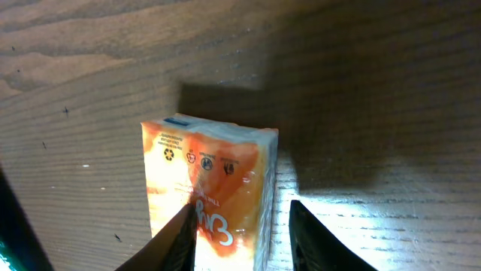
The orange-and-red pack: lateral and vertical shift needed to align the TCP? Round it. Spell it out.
left one centimetre, then up three centimetres

